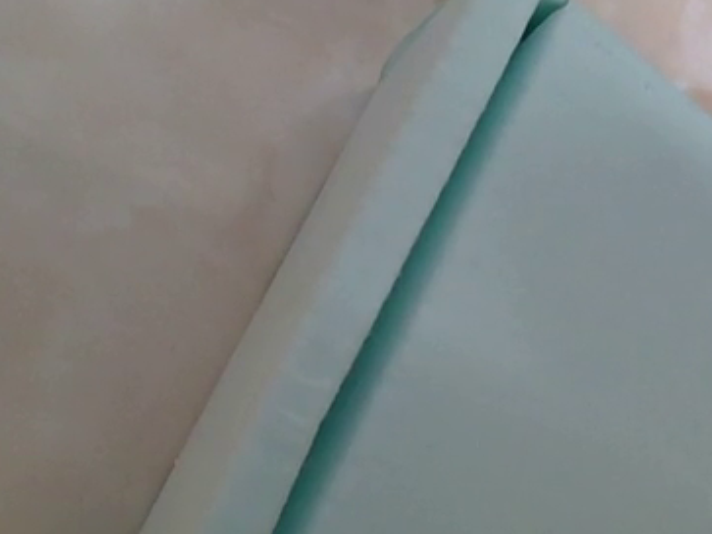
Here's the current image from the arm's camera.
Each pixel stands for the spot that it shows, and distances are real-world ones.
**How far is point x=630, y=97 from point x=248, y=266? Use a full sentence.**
The actual distance between point x=630, y=97 and point x=248, y=266 is close to 5.5 centimetres.

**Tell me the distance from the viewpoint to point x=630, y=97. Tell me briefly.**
The camera sees point x=630, y=97 at a depth of 9.3 centimetres.

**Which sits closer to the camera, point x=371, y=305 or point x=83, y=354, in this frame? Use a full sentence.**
Of point x=371, y=305 and point x=83, y=354, the one in front from the camera's view is point x=371, y=305.

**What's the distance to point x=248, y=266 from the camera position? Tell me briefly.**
The depth of point x=248, y=266 is 10.9 centimetres.

